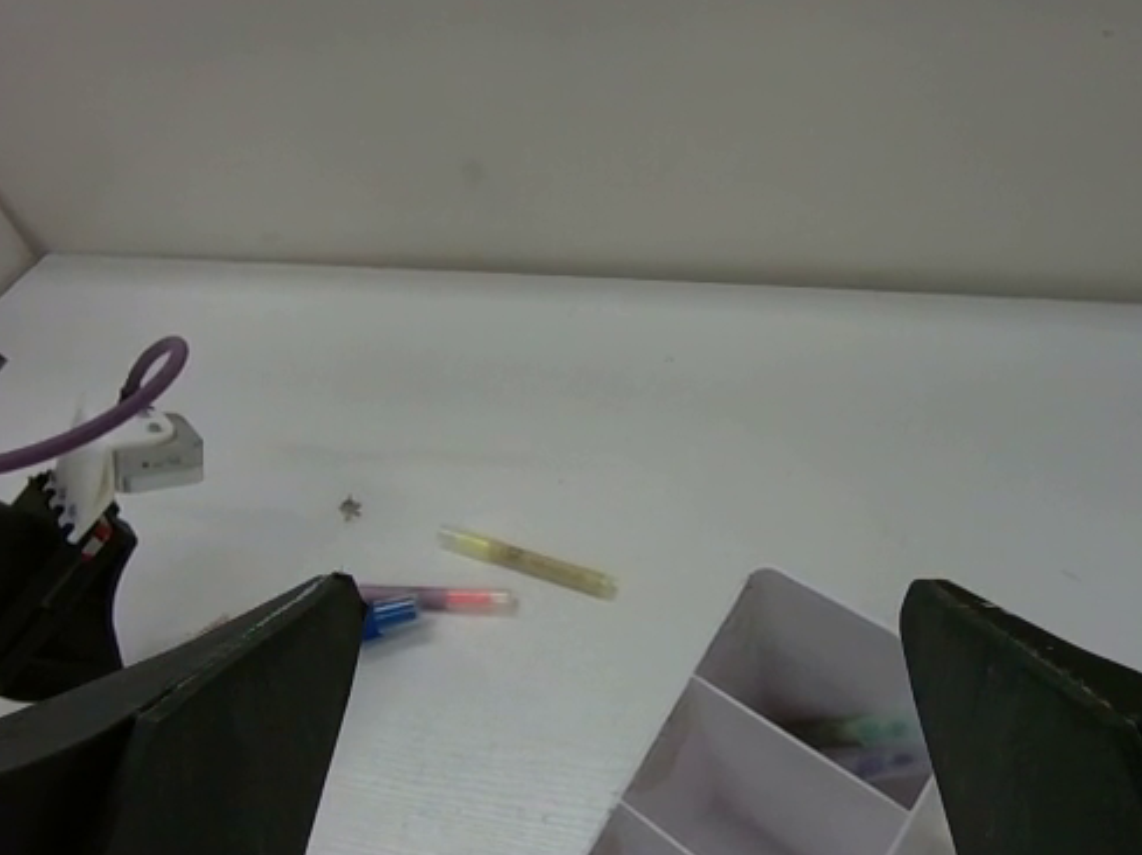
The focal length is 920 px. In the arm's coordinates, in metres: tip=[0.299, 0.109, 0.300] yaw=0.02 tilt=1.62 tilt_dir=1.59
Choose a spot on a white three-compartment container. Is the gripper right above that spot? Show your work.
White three-compartment container: pixel (750, 811)
Spot straight below the gripper: below the picture
Error right in the picture ≈ 0.013 m
Error up in the picture ≈ 0.085 m
Picture right, in the arm's axes = (cos(yaw), sin(yaw)) = (cos(0.02), sin(0.02)) = (1.000, 0.020)
Picture up, in the arm's axes = (-sin(yaw), cos(yaw)) = (-0.020, 1.000)
Move = error right × picture right + error up × picture up = 0.013 × (1.000, 0.020) + 0.085 × (-0.020, 1.000) = (0.011, 0.085) m
New position = tip + move = (0.299, 0.109) + (0.011, 0.085) = (0.310, 0.194) m
Distance to move = √(0.011² + 0.085²) = 0.086 m
Lined up (within 0.02 m)? 0.086 ≥ 0.02, so no
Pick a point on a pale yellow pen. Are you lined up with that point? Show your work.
Pale yellow pen: pixel (528, 561)
Spot straight below the gripper: below the picture
Error right in the picture ≈ -0.104 m
Error up in the picture ≈ 0.246 m
Picture right, in the arm's axes = (cos(yaw), sin(yaw)) = (cos(0.02), sin(0.02)) = (1.000, 0.020)
Picture up, in the arm's axes = (-sin(yaw), cos(yaw)) = (-0.020, 1.000)
Move = error right × picture right + error up × picture up = -0.104 × (1.000, 0.020) + 0.246 × (-0.020, 1.000) = (-0.109, 0.244) m
New position = tip + move = (0.299, 0.109) + (-0.109, 0.244) = (0.190, 0.353) m
Distance to move = √((-0.109)² + 0.244²) = 0.267 m
Lined up (within 0.02 m)? 0.267 ≥ 0.02, so no
